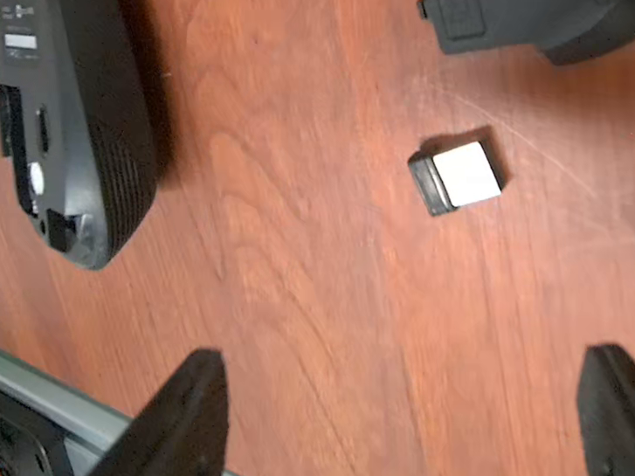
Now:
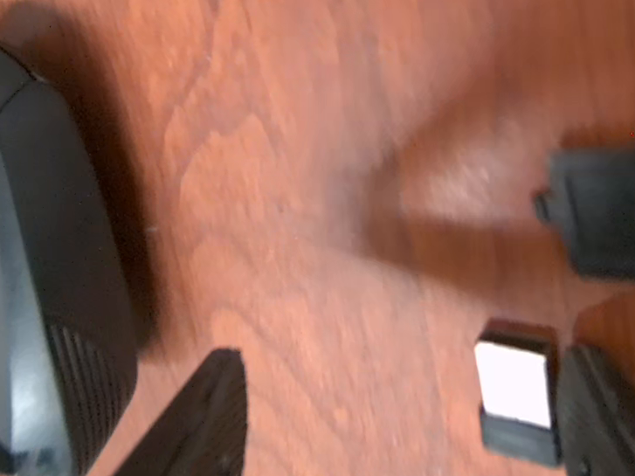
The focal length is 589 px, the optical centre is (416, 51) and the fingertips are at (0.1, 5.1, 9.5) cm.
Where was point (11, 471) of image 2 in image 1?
[65, 248]
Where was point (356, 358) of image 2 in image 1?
[312, 155]
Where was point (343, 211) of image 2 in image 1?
[298, 36]
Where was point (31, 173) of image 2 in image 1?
[79, 11]
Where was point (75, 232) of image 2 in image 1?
[111, 58]
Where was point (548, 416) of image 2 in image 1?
[438, 173]
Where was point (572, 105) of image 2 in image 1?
out of view
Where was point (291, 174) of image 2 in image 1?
[262, 12]
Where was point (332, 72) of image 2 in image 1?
out of view
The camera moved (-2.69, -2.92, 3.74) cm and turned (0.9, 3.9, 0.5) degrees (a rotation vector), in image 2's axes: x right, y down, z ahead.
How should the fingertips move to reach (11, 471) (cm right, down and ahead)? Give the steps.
In image 1: (65, 248)
Lens distortion: small
With the camera's turn undone = (65, 248) rotated by (-0.9, -3.9, -0.5) degrees = (8, 271)
Shift in y = 271 - 471 = -200 px
Pixels from centre = 271 - 51 = 220 px
Depth = (focal length * move down - pixels from centre * move ahead) / shift = (589 * (-2.92) - 220 * 3.74) / (-200) = (-1719.88 - 822.8) / (-200) = -2542.68 / (-200) = 12.7 cm
Right of the camera ≈ -8.8 cm
Down from the camera ≈ 8.5 cm
Offset = (right, down, depth) - fingertips = (-8.8, 8.5, 12.7) - (0.1, 5.1, 9.5) = (-8.9, 3.4, 3.2) cm
Between the fingers? no
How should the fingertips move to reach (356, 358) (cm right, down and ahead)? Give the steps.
In image 1: (312, 155)
Lens distortion: small
With the camera's turn undone = (312, 155) rotated by (-0.9, -3.9, -0.5) degrees = (271, 167)
Shift in y = 167 - 358 = -191 px
Pixels from centre = 167 - 51 = 116 px
Depth = (focal length * move down - pixels from centre * move ahead) / shift = (589 * (-2.92) - 116 * 3.74) / (-191) = (-1719.88 - 433.84) / (-191) = -2153.72 / (-191) = 11.3 cm
Right of the camera ≈ -1.1 cm
Down from the camera ≈ 5.5 cm
Offset = (right, down, depth) - fingertips = (-1.1, 5.5, 11.3) - (0.1, 5.1, 9.5) = (-1.2, 0.4, 1.8) cm
Between the fingers? maybe
